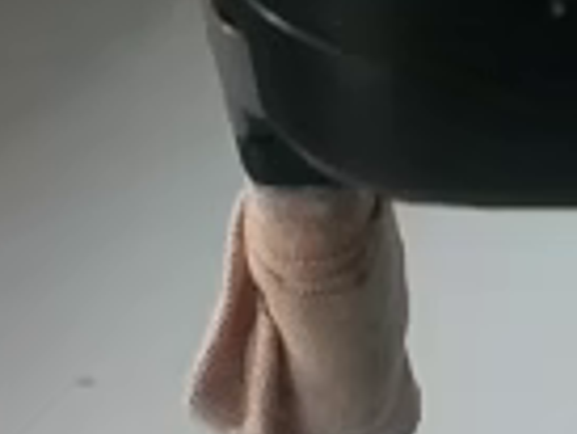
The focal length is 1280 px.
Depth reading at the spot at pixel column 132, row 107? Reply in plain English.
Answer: Roughly 1.7 m from the viewpoint.
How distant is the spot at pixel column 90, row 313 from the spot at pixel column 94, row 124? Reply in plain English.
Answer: About 0.4 m apart.
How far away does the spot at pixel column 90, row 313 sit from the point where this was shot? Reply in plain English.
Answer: I'd say 1.4 m.
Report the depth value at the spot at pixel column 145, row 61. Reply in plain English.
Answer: The spot at pixel column 145, row 61 sits about 1.9 m away.
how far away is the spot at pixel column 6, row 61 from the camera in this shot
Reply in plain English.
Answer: Estimated at 2.0 m.
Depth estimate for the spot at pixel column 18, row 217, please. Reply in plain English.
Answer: Somewhere near 1.6 m.
